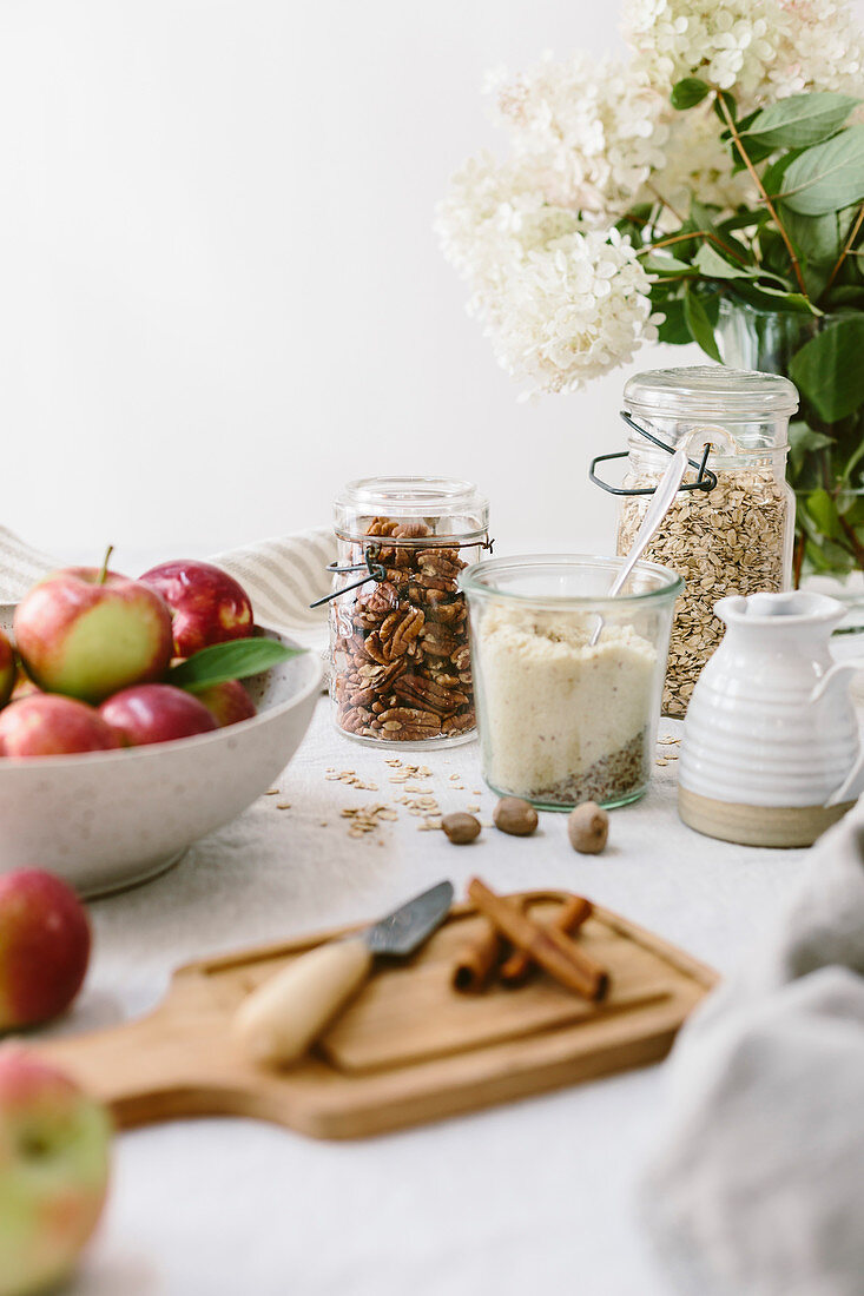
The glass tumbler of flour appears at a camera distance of 942 mm.
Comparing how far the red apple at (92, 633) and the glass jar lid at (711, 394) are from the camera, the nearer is the red apple.
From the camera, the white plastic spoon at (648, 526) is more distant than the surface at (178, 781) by 208 mm.
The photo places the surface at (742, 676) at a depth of 913 mm.
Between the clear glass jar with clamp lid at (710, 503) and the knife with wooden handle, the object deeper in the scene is the clear glass jar with clamp lid.
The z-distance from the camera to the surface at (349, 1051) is 721 mm.
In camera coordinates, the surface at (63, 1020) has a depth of 756 mm.
